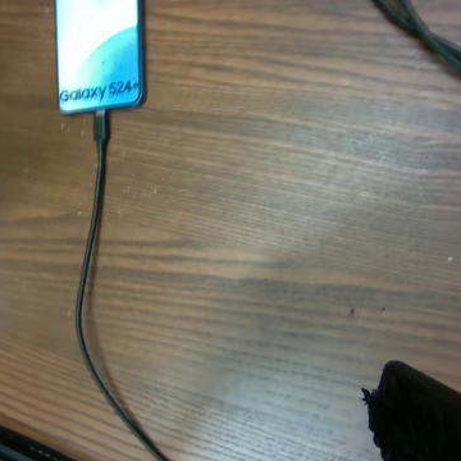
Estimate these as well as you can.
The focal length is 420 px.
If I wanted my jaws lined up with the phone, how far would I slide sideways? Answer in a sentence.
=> The sideways correction needed to align the end effector with the phone is 6.0 cm left.
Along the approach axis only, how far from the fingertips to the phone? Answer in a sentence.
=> Only counting the approach direction, the phone is forward of the fingertip plane by 26.7 cm.
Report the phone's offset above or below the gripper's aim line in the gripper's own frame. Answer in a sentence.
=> In the tool frame, the up-or-down offset from the tool line to the phone is 6.0 cm up.
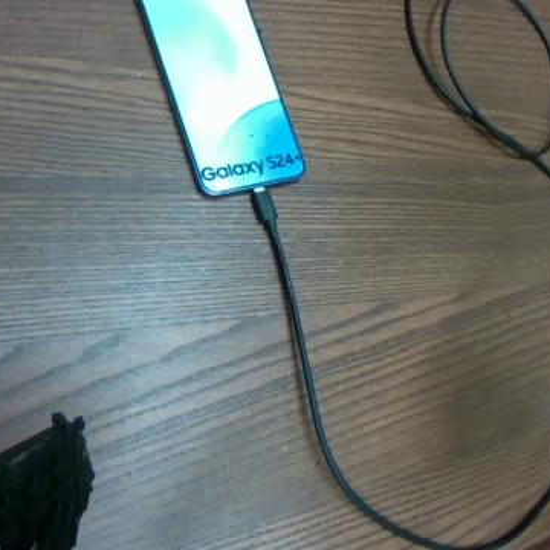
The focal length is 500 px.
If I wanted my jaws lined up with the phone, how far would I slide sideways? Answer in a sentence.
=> The sideways correction needed to align the end effector with the phone is 7.0 cm left.
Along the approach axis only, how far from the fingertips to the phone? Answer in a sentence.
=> Only counting the approach direction, the phone is forward of the fingertip plane by 27.8 cm.
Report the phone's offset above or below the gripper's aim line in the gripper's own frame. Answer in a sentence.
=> In the tool frame, the up-or-down offset from the tool line to the phone is 4.4 cm up.
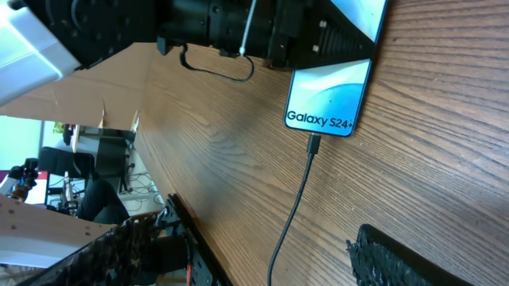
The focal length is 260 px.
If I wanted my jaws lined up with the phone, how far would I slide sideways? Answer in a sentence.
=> The sideways correction needed to align the end effector with the phone is 7.9 cm right.
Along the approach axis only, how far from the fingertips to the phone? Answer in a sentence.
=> Only counting the approach direction, the phone is forward of the fingertip plane by 20.2 cm.
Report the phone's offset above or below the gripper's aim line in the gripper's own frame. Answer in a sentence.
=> In the tool frame, the up-or-down offset from the tool line to the phone is 1.0 cm up.
